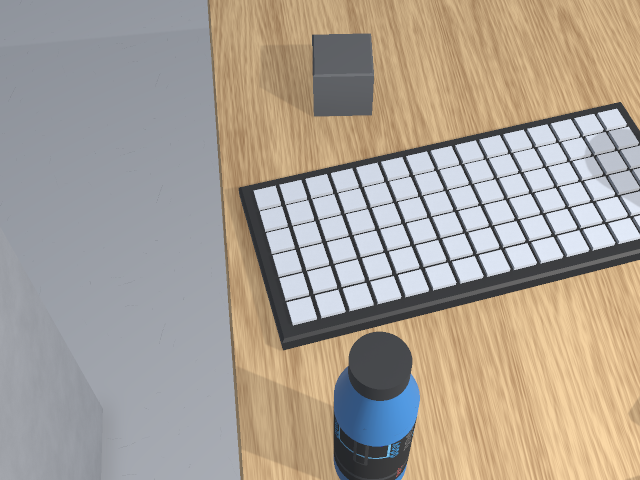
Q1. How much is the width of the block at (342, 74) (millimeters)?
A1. That'd be about 44 mm.

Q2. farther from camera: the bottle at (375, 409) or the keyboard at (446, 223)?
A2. The keyboard is the farther one.

